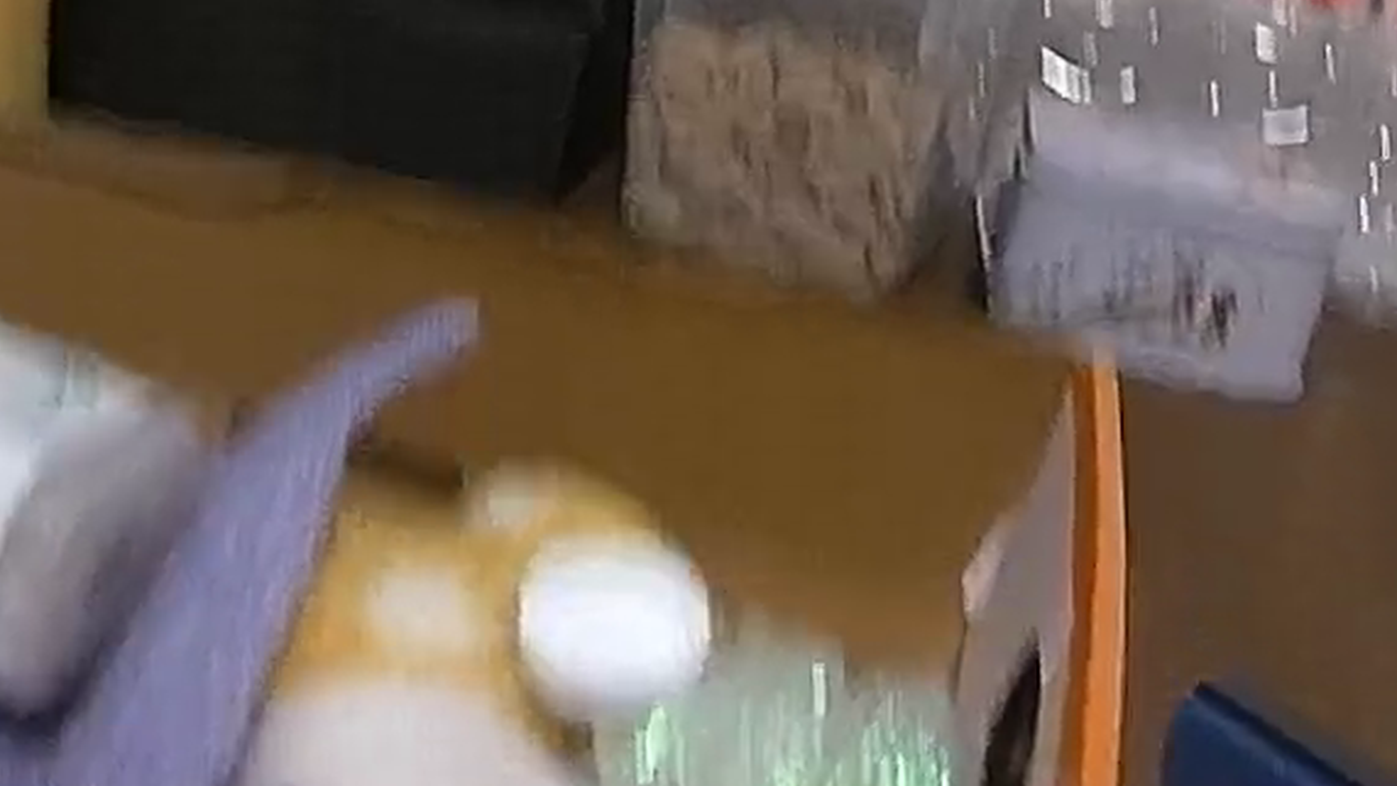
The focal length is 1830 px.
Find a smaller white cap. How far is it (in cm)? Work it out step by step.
Position in the image: (605, 608)
Endpoints: (519, 632), (713, 632)
Span in pixels = 713 - 519 = 194 px
Real span ≈ 3.0 cm
Depth = focal length · real span / span in pixels = 1830 · 3.0 / 194 = 28.3 cm
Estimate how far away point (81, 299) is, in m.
0.434
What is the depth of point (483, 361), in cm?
40.8
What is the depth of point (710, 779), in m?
0.255
